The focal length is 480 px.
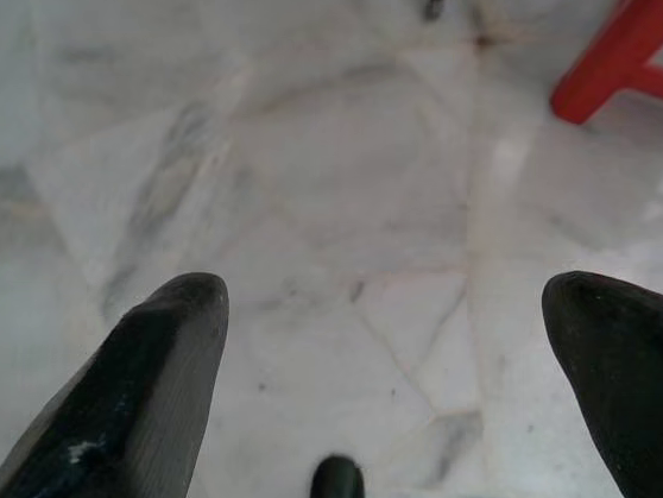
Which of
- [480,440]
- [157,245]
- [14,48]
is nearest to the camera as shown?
[480,440]

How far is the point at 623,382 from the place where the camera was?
0.262ft

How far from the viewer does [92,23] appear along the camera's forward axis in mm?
887

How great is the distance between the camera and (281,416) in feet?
2.184

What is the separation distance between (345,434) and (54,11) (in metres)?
0.920

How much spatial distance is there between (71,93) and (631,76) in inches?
36.13

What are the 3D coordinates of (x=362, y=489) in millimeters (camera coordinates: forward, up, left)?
(628, -314, -41)

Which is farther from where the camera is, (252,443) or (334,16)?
(334,16)

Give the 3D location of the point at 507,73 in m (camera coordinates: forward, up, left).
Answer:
(0.866, 0.312, -0.312)

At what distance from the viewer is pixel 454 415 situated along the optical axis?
2.160ft

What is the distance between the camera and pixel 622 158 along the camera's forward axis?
2.698ft

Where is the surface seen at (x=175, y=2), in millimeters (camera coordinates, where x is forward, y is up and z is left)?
(894, 461, 293)

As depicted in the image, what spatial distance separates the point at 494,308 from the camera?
702 millimetres

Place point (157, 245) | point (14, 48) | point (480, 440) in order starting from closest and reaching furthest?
point (480, 440) < point (157, 245) < point (14, 48)

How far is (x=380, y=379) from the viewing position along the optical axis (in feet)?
2.218

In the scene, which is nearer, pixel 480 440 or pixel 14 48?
pixel 480 440

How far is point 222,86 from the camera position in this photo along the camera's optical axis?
2.791ft

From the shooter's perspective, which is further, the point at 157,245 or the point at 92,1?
the point at 92,1

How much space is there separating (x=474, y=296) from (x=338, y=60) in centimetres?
48.1

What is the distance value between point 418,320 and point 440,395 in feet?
0.349

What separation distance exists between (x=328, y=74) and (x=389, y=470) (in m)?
0.650

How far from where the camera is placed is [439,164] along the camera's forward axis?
79.2 cm

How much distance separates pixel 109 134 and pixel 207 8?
299 mm
